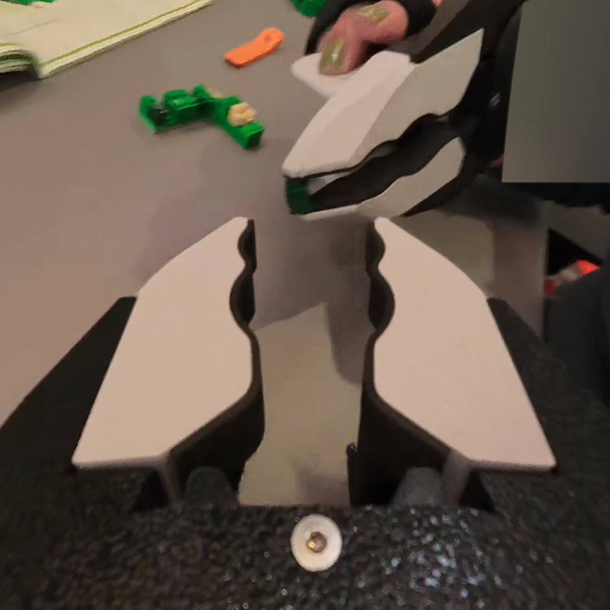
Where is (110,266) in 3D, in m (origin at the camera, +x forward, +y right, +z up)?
(0.199, -0.092, 0.021)

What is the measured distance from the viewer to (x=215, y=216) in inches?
9.37

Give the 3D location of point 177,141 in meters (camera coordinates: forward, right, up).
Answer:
(0.253, -0.080, 0.106)

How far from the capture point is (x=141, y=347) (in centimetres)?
8.3

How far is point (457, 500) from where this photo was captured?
0.070m

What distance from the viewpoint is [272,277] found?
0.771 feet

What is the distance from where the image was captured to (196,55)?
302 mm

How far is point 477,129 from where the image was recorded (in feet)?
0.592

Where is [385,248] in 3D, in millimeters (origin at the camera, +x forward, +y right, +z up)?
(110, 21, 16)

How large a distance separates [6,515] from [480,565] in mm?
60

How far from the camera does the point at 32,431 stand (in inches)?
2.74

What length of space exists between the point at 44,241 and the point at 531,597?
21.1 centimetres

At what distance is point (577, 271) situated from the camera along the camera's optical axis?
0.565 meters

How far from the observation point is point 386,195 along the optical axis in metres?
0.160
